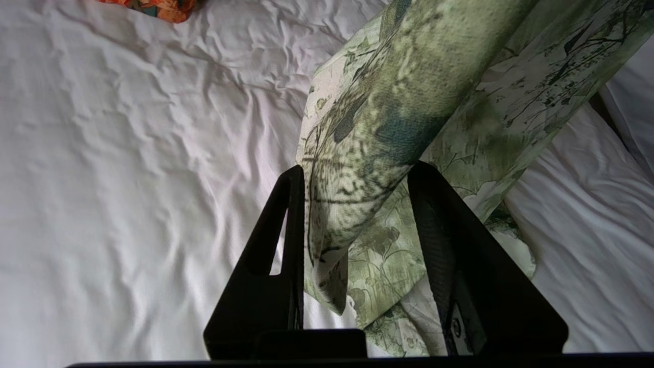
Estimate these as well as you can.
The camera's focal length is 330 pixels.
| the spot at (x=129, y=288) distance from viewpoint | 16.1 inches |
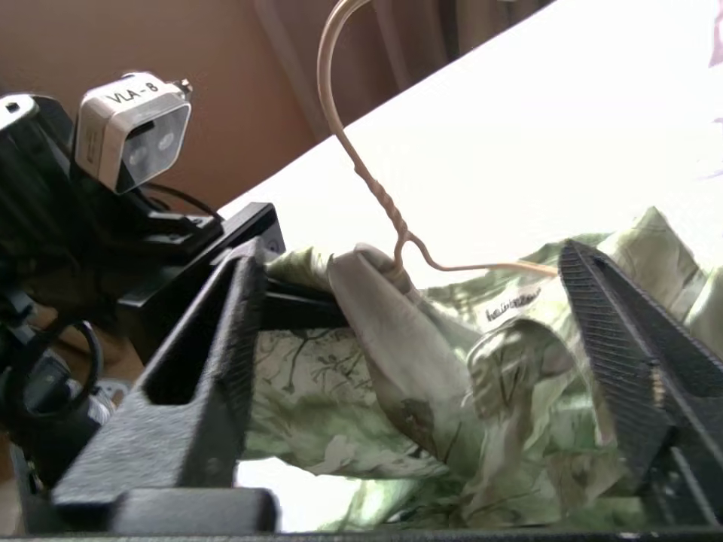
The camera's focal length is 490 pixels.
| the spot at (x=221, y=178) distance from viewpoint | 64.7 inches |
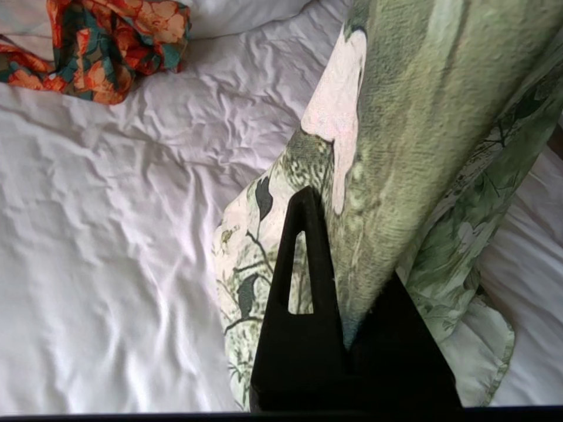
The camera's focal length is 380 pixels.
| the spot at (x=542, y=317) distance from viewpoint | 21.2 inches |
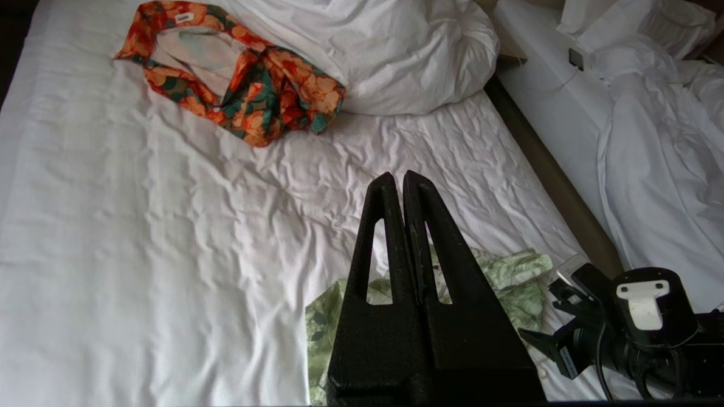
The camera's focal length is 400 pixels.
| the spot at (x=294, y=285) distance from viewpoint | 25.0 inches |
